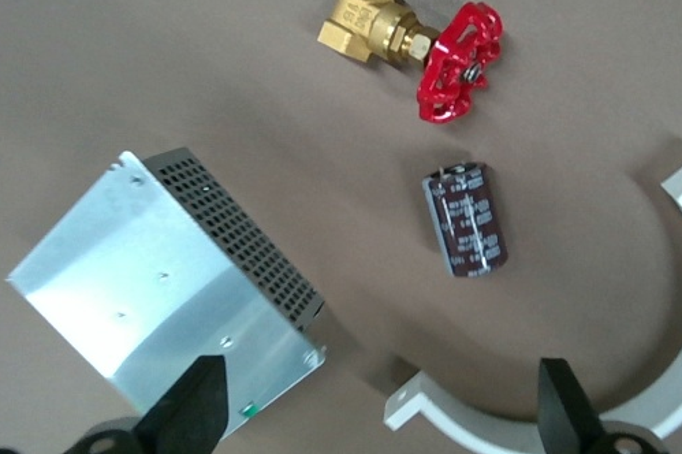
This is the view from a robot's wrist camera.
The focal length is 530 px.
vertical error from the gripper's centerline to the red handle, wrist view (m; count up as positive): 0.112
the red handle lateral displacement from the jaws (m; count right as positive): 0.030
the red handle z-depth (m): 0.203
